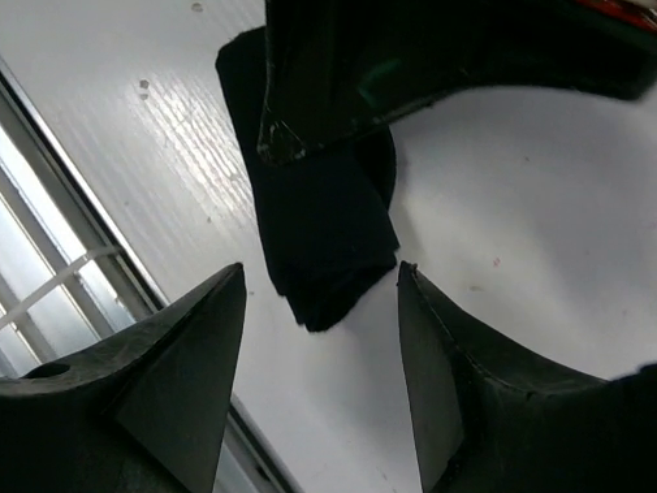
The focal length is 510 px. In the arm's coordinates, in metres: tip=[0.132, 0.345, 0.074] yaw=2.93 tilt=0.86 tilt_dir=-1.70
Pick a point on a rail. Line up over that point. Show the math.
Rail: pixel (14, 180)
Spot straight below the gripper: (329, 268)
Offset right in the image ~ -0.141 m
Offset up in the image ~ 0.033 m
Image right, in the arm's axes = (cos(yaw), sin(yaw)) = (cos(2.93), sin(2.93)) = (-0.978, 0.210)
Image up, in the arm's axes = (-sin(yaw), cos(yaw)) = (-0.210, -0.978)
Move = offset right * image right + offset up * image up = -0.141 * (-0.978, 0.210) + 0.033 * (-0.210, -0.978) = (0.131, -0.062) m
New position = tip + move = (0.132, 0.345) + (0.131, -0.062) = (0.263, 0.283) m
Length of the move = sqrt(0.131**2 + (-0.062)**2) = 0.145 m
Lined up to begin with (within 0.02 m)? 0.145 >= 0.02, so no
